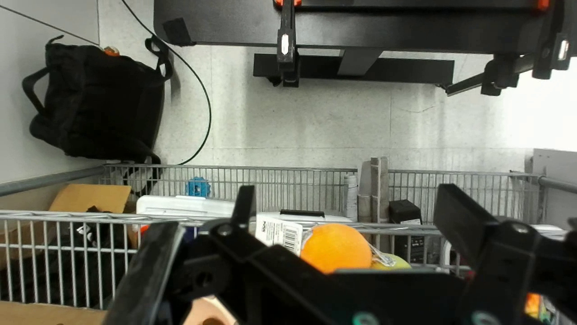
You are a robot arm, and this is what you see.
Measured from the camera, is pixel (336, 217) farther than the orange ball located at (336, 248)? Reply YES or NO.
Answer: YES
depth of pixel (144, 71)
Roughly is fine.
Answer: 99 centimeters
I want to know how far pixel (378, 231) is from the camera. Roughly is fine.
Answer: 42 centimeters
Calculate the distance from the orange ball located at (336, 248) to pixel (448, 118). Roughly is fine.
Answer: 89 centimeters
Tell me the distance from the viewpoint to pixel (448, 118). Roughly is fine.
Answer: 108 centimeters
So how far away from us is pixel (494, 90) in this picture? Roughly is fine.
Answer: 41 centimeters
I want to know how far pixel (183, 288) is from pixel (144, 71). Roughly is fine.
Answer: 102 centimeters
